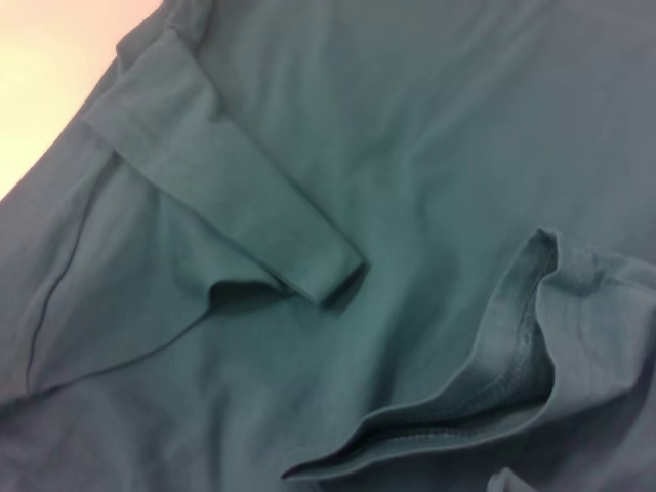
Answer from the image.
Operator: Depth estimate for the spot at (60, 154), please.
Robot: ~347 mm
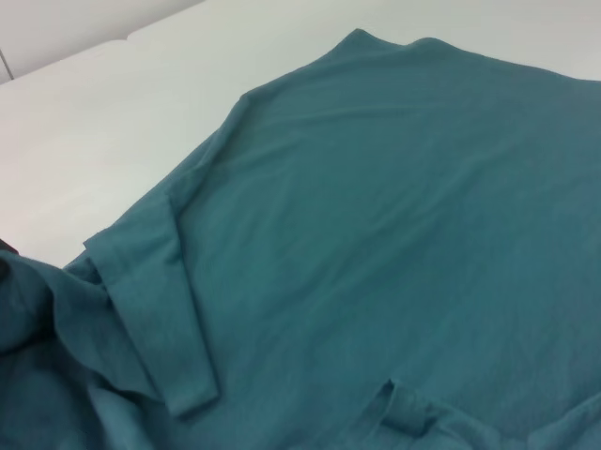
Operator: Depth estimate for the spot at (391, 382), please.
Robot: ~342 mm
